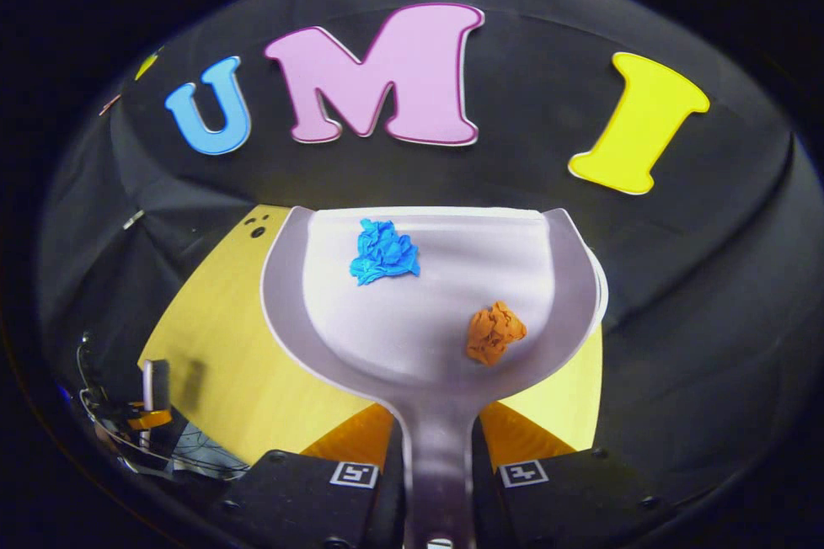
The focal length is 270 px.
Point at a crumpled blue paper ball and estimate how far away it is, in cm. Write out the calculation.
Pixel: (383, 252)
Opposite edges: (357, 252), (415, 245)
Span in pixels = √((415 − 357)² + (252 − 245)²) = 58 px
Real span ≈ 3.9 cm
Depth = focal length × real span ÷ span in pixels = 270 × 3.9 ÷ 58 = 18.2 cm
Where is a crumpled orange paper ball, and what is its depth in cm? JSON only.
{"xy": [494, 333], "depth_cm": 15.2}
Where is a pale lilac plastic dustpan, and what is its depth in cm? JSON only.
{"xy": [434, 324], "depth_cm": 15.5}
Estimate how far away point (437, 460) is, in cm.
7.8
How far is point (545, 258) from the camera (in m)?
0.167
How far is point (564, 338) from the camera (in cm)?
13.0
